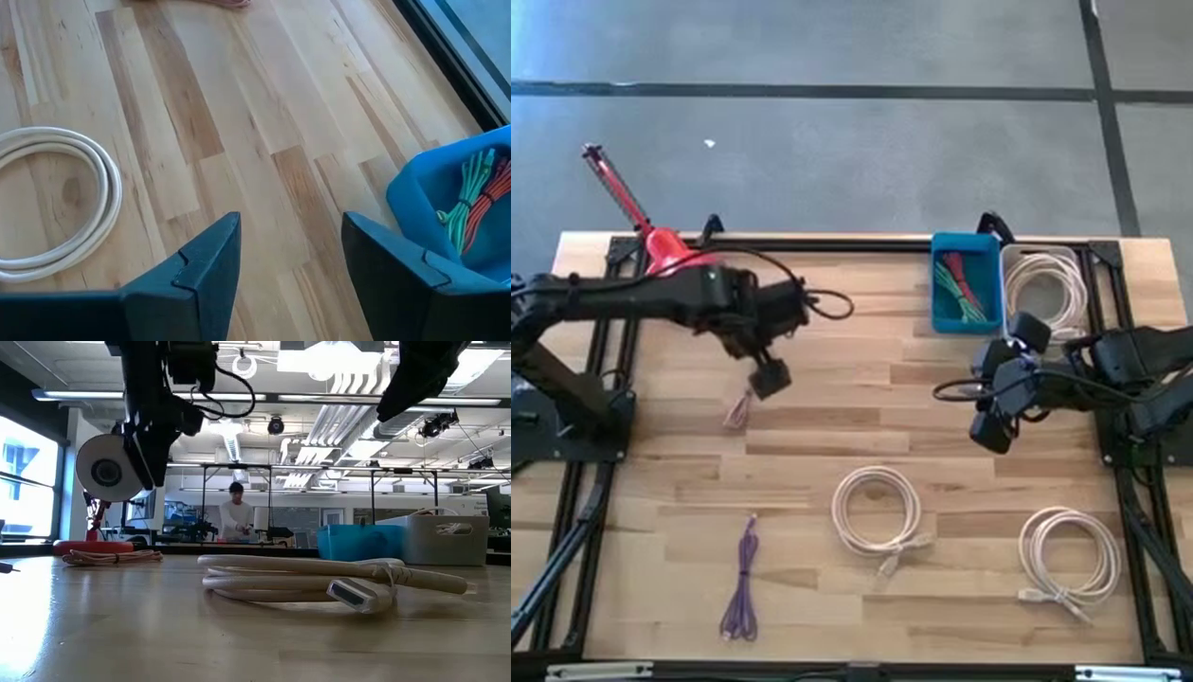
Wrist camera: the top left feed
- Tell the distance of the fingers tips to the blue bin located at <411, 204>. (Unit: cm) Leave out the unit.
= 22.2
